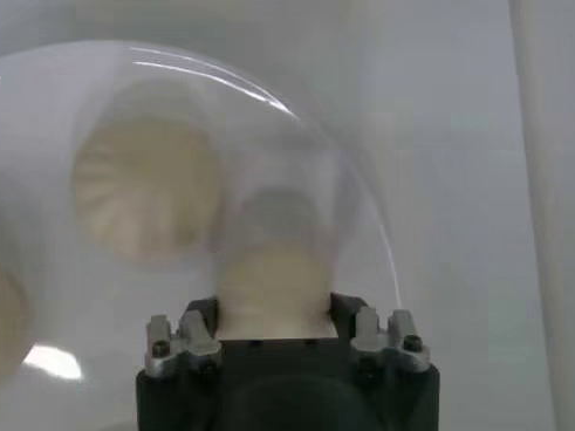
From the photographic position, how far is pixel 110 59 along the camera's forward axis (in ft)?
0.698

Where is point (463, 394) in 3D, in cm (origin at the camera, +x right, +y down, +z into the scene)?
(12.5, 12.8, 27.9)

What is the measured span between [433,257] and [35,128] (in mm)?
268

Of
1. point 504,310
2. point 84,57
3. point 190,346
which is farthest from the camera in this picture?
point 504,310

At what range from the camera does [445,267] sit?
284 mm

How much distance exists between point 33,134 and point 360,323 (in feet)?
0.663

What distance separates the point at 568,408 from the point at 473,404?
0.086 metres

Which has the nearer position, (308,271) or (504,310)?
(308,271)

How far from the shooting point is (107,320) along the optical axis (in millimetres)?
217

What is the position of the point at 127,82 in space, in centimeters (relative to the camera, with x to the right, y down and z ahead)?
(-9.3, -7.7, 21.9)

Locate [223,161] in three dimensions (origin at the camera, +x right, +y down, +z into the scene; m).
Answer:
(-0.040, -0.034, 0.240)

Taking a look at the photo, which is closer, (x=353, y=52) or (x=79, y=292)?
(x=79, y=292)

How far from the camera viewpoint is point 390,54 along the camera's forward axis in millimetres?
289

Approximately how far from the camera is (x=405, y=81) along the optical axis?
29.0cm

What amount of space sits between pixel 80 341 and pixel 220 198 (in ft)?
0.379

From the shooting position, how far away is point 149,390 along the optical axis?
0.139 metres

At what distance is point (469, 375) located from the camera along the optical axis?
0.924 feet

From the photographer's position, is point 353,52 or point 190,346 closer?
point 190,346

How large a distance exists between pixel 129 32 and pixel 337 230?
0.182 meters

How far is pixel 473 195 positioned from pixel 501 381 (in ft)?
0.457

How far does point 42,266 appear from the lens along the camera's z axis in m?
0.209

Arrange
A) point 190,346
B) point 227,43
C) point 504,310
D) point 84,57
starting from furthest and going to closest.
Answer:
point 504,310 → point 227,43 → point 84,57 → point 190,346

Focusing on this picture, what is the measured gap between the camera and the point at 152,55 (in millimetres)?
219
